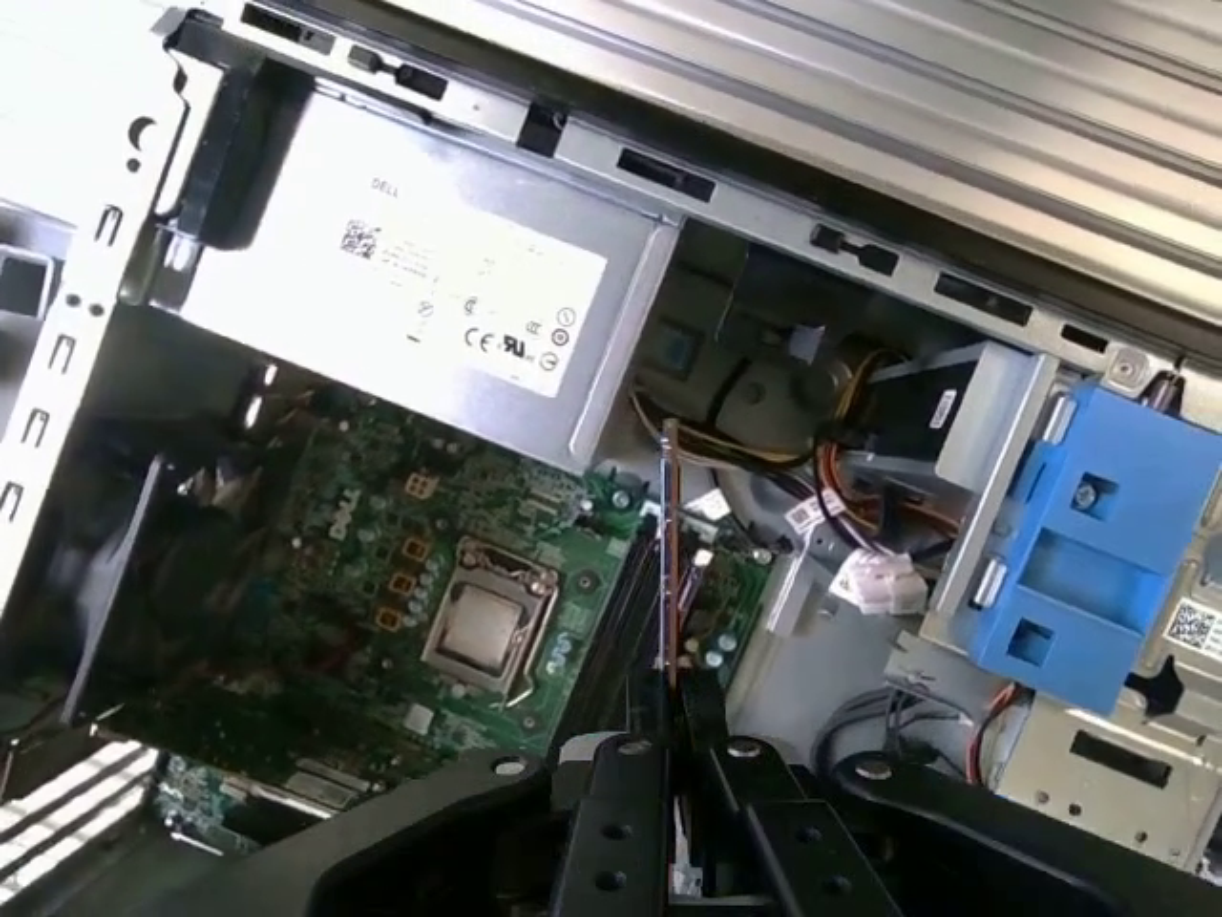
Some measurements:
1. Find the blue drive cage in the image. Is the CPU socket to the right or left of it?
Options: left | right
left
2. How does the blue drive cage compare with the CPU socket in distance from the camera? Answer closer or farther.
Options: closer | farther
closer
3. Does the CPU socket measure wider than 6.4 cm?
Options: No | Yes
No
